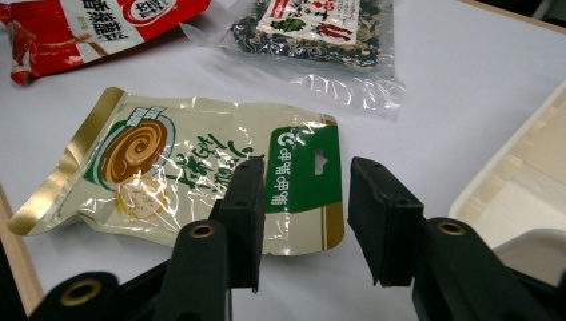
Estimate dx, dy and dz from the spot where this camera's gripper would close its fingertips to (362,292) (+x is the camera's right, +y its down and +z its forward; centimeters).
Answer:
(3.2, 6.1, 3.6)

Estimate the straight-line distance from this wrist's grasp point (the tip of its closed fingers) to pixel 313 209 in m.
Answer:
0.05

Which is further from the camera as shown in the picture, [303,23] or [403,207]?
[303,23]

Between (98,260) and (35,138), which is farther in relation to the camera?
(35,138)

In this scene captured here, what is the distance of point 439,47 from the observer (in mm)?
303

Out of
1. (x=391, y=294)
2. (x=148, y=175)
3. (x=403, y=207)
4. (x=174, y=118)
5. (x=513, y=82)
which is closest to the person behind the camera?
(x=403, y=207)

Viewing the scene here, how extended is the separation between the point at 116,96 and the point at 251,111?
103 mm

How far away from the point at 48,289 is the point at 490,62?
0.39 metres

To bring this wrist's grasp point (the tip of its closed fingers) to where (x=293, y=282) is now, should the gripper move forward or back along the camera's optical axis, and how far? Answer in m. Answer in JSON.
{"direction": "forward", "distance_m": 0.039}

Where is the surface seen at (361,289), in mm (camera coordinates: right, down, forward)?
(41, 67, 150)

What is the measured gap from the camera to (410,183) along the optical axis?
0.19m

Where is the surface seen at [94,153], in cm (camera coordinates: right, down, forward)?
(-12.2, -0.5, 18.7)

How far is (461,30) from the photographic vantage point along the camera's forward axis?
0.33m

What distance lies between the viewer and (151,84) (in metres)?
0.26

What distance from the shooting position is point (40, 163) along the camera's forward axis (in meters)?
0.20

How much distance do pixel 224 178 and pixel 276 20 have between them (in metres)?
0.20

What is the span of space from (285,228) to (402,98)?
0.16 m

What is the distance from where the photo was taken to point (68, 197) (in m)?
0.17

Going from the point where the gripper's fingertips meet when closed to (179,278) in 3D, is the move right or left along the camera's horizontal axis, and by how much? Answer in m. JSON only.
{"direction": "left", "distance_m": 0.028}

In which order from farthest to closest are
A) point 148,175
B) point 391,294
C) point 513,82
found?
point 513,82, point 148,175, point 391,294

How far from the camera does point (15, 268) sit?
0.516 ft

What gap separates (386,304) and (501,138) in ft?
0.54

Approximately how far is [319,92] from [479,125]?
13.1 cm

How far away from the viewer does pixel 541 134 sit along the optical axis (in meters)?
0.18

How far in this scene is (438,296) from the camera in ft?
0.20

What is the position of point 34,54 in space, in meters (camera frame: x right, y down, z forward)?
(-0.223, -0.095, 0.258)

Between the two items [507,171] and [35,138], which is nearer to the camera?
[507,171]
